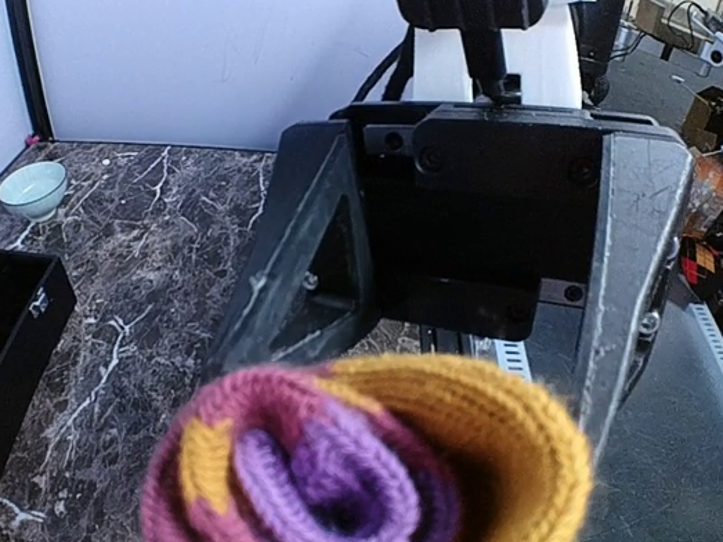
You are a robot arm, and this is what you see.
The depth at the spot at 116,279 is 53 cm.
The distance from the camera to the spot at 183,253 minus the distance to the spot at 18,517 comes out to 27 cm.
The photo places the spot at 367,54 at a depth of 73 cm.
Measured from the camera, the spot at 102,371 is 44 cm away.
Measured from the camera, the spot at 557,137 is 11 cm away.
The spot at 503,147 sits 11 cm from the camera.
